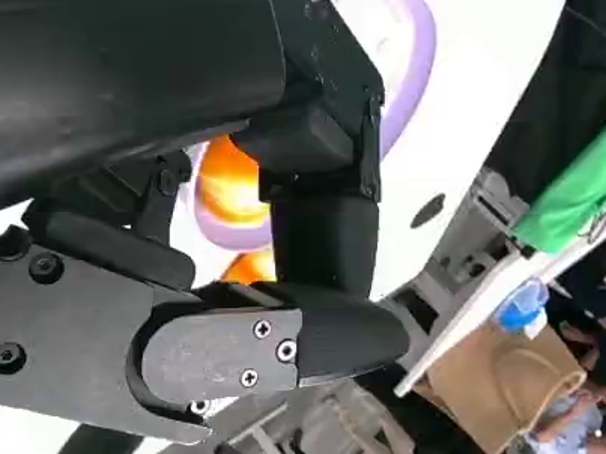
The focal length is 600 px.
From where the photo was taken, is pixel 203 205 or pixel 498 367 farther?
pixel 498 367

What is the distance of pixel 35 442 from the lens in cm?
46.0

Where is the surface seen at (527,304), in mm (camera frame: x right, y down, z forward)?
(482, 168, 1273)

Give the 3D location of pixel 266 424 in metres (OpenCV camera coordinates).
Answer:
(-0.220, 1.207, 3.534)

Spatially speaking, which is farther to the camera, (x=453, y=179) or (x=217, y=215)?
(x=453, y=179)

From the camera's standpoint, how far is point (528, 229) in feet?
2.92

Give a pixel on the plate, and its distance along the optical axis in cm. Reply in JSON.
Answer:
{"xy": [400, 41], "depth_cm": 38.0}

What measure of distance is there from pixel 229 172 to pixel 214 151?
0.62 inches

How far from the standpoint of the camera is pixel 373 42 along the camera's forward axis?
375 mm

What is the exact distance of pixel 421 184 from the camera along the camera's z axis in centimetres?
62.8

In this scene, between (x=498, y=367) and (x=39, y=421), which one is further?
(x=498, y=367)

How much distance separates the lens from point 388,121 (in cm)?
43.0

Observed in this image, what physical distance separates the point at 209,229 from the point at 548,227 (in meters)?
0.65

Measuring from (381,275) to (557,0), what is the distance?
375 mm

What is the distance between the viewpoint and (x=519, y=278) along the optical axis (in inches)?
47.60

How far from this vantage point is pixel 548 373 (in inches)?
50.28

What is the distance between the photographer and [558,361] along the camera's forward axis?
4.267 feet

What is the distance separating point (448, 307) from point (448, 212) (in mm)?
493
